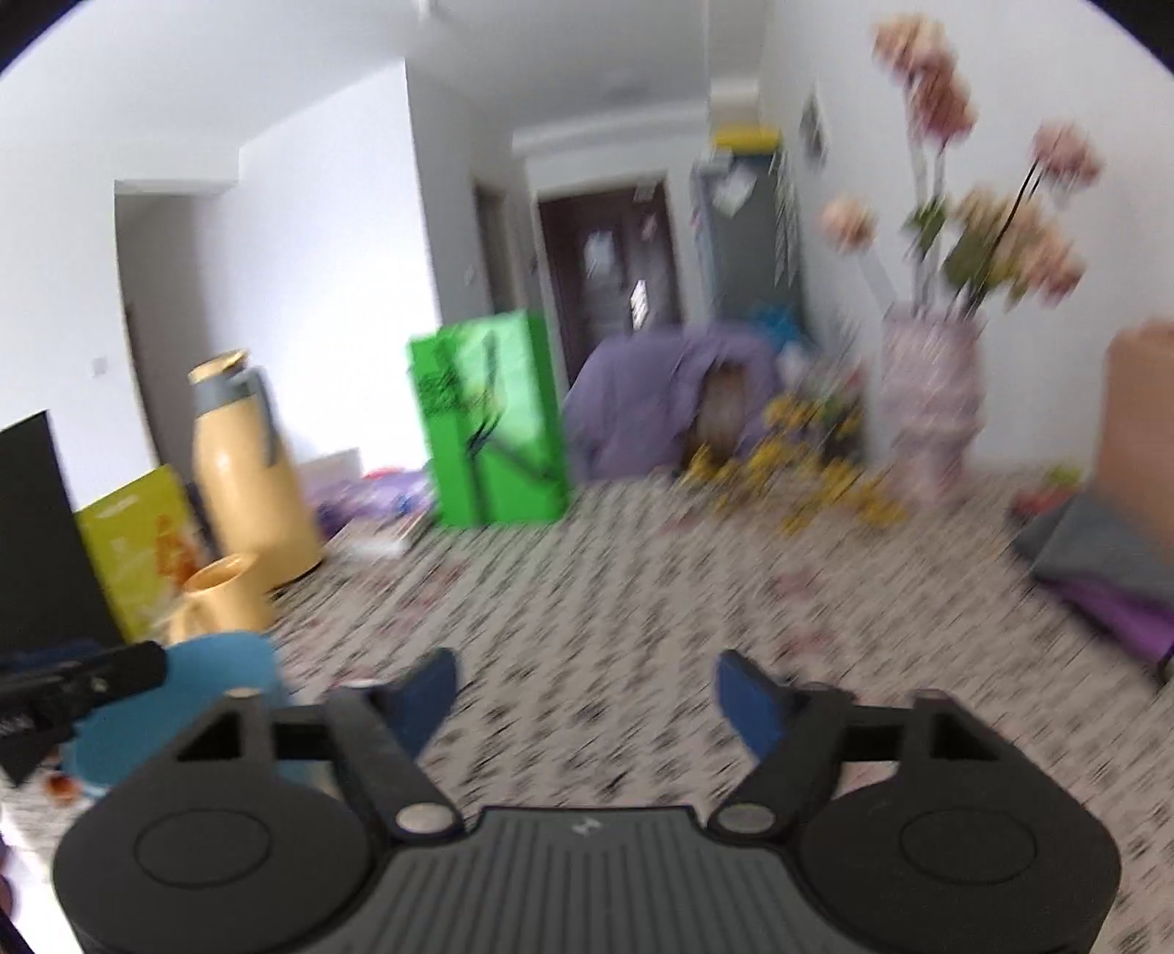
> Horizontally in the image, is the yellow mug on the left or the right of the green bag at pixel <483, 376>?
left
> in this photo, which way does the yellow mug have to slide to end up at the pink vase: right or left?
right
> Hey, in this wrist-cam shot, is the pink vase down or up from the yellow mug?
up
